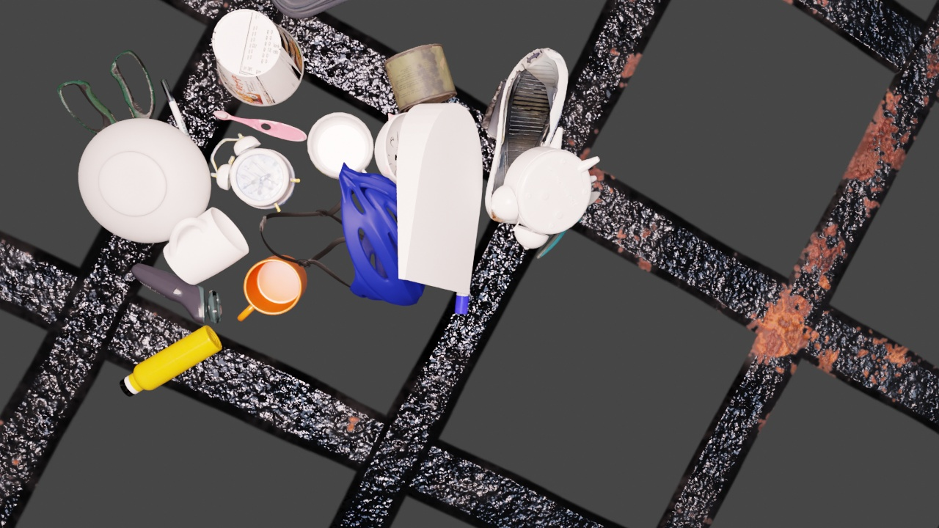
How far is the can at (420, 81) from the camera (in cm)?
98.0
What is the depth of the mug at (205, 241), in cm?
94.3
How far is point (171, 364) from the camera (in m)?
0.96
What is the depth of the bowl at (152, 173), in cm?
93.6
